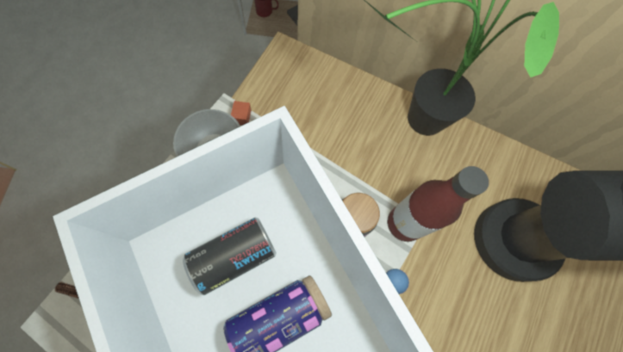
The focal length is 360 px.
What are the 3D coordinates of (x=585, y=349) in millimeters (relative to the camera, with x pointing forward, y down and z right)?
(548, 250, 393)

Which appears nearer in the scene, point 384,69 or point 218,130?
point 218,130

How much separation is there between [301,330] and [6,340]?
1441mm

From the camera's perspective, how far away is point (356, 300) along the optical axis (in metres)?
0.547

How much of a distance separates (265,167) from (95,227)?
25.5 cm

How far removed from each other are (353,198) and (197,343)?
307 millimetres

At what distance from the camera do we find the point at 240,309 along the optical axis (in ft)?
1.752

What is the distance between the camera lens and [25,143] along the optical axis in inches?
60.24

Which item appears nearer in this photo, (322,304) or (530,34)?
(530,34)

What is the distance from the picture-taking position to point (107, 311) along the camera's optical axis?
0.390 metres

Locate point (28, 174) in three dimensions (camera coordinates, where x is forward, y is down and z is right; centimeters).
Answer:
(148.8, -0.8, -121.9)

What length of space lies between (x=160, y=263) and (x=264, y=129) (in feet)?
0.906

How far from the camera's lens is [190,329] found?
0.522m

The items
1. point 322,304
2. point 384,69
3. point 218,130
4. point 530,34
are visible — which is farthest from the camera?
point 384,69

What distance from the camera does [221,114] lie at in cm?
59.0

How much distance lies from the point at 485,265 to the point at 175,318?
1.567ft

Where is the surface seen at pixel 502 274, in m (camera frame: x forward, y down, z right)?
(0.560, 0.148, 0.285)

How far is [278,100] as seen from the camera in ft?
2.135

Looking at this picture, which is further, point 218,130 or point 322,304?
point 218,130

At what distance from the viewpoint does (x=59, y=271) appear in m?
1.374

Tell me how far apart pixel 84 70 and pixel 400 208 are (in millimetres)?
1757

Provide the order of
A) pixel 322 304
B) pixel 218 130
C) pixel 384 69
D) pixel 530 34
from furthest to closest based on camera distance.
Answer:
pixel 384 69 > pixel 218 130 > pixel 322 304 > pixel 530 34

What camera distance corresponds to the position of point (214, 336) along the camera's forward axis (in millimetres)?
521
